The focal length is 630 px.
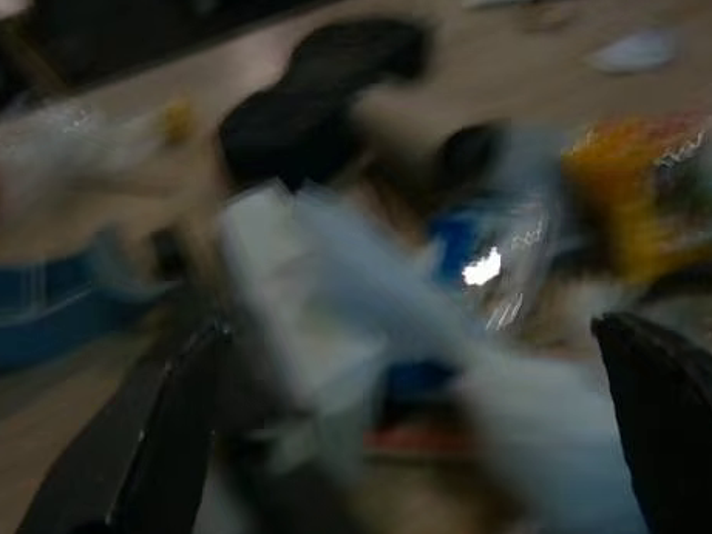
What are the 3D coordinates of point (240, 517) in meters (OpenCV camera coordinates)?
(-0.034, 0.074, 0.188)

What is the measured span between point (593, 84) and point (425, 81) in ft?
0.334

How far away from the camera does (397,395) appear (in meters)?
0.216

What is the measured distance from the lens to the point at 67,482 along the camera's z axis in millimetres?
69

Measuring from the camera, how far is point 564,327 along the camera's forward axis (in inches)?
9.12

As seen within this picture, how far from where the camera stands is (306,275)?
0.242 metres

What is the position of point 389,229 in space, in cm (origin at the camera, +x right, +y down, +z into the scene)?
(1.6, -1.8, 30.1)

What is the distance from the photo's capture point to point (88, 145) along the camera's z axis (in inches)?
15.57

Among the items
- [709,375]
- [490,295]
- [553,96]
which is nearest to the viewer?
[709,375]

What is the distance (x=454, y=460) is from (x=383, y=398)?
3.1 centimetres

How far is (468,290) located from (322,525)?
0.105m

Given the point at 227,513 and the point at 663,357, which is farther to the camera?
the point at 227,513

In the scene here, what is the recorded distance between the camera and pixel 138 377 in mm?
84

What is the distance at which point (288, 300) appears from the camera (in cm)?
23.8

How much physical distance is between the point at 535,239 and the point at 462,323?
0.073 metres

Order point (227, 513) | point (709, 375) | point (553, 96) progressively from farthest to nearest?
point (553, 96), point (227, 513), point (709, 375)

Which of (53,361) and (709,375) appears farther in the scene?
(53,361)

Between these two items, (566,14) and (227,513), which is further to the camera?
(566,14)

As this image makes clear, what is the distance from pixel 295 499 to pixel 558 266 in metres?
0.133

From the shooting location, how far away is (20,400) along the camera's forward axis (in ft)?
0.896

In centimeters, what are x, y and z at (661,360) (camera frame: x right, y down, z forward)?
(4.3, 1.3, 8.8)

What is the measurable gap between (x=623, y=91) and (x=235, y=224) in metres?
0.221

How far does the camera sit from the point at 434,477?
8.12 inches
